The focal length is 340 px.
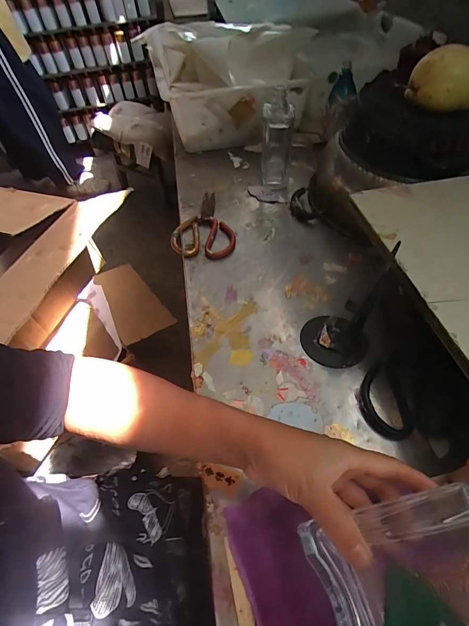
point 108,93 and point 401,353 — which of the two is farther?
point 108,93

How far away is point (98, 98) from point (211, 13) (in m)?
0.73

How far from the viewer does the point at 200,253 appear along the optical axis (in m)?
0.61

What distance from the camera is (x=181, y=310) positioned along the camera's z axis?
55.90 inches

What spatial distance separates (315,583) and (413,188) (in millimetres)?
498

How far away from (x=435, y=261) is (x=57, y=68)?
195.5cm

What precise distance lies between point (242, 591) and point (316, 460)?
135 millimetres

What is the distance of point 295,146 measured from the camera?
0.77m

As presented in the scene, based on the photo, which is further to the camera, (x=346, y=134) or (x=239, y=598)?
(x=346, y=134)

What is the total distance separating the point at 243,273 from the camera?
59.1 cm

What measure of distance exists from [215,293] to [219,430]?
0.986 ft

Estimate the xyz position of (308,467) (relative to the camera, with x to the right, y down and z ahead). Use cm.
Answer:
(5.6, 11.6, 25.7)

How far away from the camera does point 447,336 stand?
1.130 ft

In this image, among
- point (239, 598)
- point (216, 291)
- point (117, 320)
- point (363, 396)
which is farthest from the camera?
point (117, 320)

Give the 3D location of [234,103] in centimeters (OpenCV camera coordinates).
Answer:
(0.1, -46.8, 76.6)

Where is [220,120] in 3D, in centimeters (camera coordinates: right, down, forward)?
(-3.1, -44.5, 79.1)

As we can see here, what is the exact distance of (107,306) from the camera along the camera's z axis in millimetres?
978

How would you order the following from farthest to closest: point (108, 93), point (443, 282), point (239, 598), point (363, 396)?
point (108, 93) → point (363, 396) → point (443, 282) → point (239, 598)

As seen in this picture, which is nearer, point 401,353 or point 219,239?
point 401,353

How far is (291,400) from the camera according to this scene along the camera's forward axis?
44.0 centimetres

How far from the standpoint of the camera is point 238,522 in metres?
0.31

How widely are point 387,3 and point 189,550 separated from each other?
1272 millimetres

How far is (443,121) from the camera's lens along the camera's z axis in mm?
521
